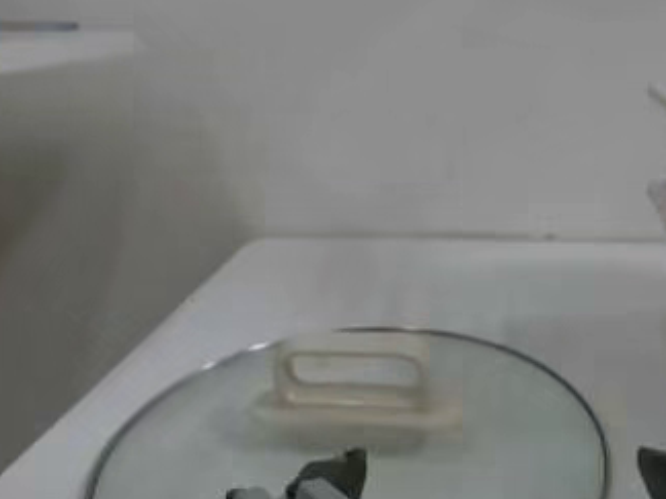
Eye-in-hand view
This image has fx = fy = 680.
How much more depth does point (214, 194) have than point (348, 436) in centimeters?

36.7

How much depth separates point (642, 428) from point (134, 116) in centimeters?

38.4

Does point (124, 475) lie beyond 20 cm of the camera?

yep

Report the depth value at point (461, 255). Answer in centimeters.

66.7

What distance separates point (447, 309) from the camera in centimeters?

55.7

